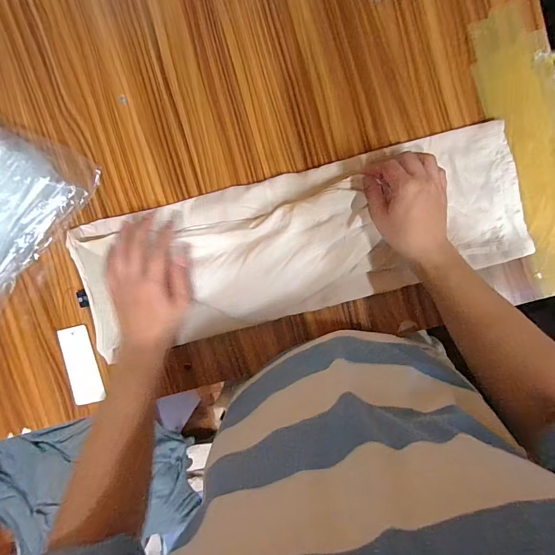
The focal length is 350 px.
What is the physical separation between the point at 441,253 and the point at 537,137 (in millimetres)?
245

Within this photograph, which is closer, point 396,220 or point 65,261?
point 396,220

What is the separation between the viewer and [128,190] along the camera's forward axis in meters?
0.528

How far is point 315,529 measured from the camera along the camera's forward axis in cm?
22.2

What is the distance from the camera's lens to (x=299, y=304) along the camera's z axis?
0.516 m

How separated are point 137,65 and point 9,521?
1020 millimetres

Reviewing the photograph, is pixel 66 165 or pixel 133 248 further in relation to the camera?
pixel 66 165

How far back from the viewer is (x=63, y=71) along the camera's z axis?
518 mm

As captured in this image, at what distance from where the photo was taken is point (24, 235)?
0.506 meters

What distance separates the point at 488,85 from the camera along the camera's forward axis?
1.614 ft

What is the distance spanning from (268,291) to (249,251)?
0.205ft

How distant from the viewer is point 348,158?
50.5 centimetres

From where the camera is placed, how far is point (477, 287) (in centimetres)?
39.9

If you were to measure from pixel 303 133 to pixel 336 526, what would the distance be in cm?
46.6

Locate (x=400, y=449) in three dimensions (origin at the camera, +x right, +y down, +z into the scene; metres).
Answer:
(0.090, 0.127, 0.260)

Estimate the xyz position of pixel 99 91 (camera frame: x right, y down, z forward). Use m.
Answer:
(-0.261, -0.272, 0.518)

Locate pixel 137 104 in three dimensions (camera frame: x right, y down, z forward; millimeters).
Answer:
(-205, -253, 517)

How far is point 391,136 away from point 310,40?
17.9 cm

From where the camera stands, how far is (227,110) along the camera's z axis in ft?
1.688

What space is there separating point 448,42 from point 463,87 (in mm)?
65

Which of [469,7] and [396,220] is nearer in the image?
[396,220]
